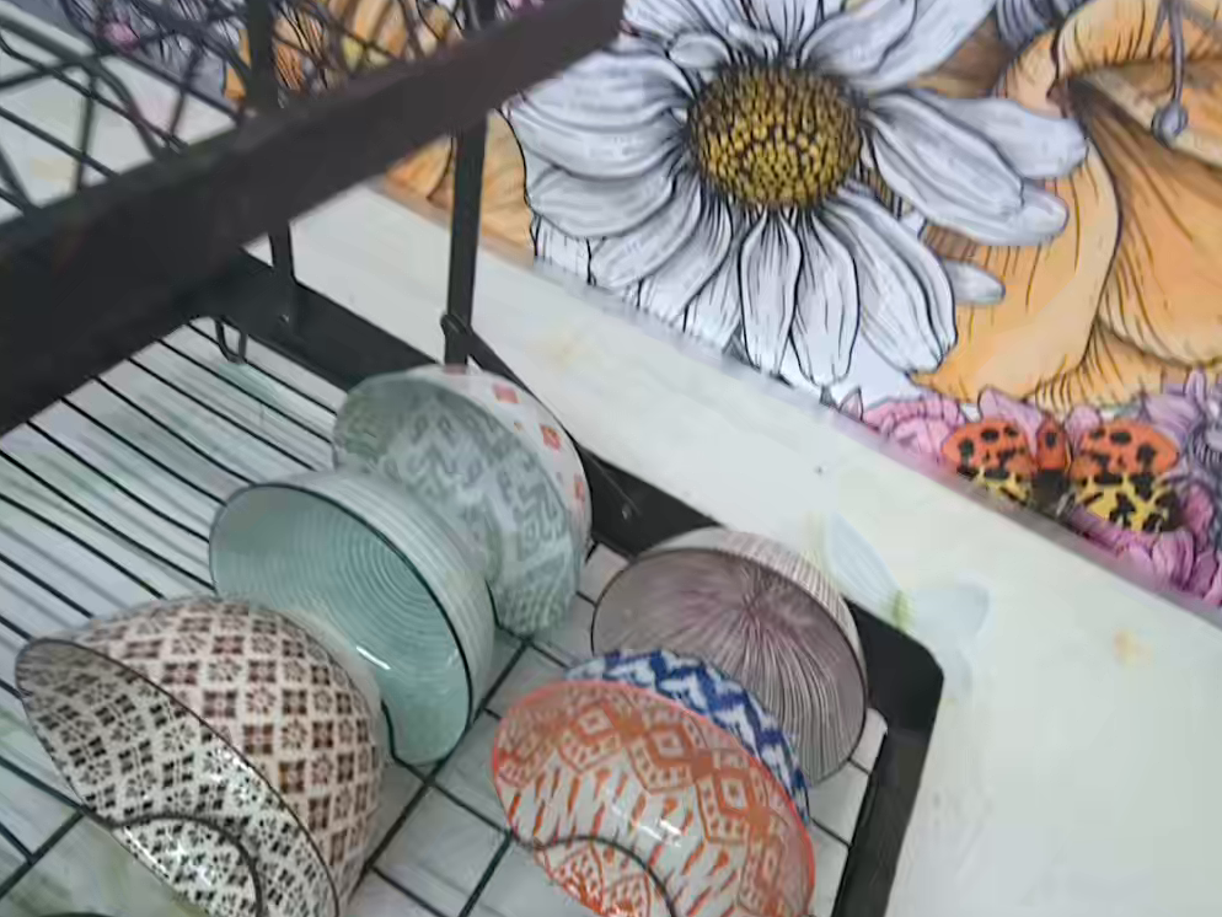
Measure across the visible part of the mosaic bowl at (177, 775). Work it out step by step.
True size: about 9.6 cm
Edge pixels: (68, 632), (365, 852)
Size in pixels = sqrt((365 - 68)^2 + (852 - 632)^2) = 370 px
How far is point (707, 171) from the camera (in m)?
0.517
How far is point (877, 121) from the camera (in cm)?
46.0
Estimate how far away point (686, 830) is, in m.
0.327
